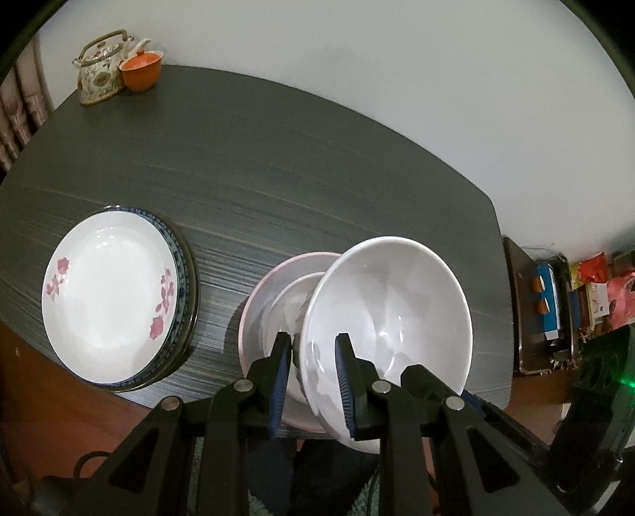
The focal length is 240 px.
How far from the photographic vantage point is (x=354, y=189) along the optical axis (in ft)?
1.127

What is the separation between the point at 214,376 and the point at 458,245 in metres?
0.445

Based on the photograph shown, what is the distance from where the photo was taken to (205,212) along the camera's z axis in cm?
24.2

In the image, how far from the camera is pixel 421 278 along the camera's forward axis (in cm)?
15.5

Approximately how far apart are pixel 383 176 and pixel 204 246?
1.027ft

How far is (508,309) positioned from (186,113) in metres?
0.741

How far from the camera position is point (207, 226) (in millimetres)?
237

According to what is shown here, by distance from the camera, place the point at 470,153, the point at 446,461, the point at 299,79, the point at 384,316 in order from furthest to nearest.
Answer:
1. the point at 470,153
2. the point at 299,79
3. the point at 384,316
4. the point at 446,461

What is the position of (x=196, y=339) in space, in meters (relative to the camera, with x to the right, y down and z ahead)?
(-0.106, 0.059, 0.193)

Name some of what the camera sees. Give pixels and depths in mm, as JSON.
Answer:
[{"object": "nested bowls", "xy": [278, 314], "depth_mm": 222}, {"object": "large white bowl", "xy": [387, 314], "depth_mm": 171}, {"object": "stacked plates", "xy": [115, 298], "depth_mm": 168}]

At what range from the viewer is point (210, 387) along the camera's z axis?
0.597ft

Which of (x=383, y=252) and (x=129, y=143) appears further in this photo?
(x=129, y=143)

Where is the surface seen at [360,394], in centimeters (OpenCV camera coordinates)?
(1.5, 4.1, 7.5)

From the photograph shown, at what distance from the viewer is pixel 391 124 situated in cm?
46.1

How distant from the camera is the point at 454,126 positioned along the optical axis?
1.374ft

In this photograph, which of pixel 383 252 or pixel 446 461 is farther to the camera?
pixel 383 252

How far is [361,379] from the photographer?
0.084 metres

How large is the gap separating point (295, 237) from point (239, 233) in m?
0.063
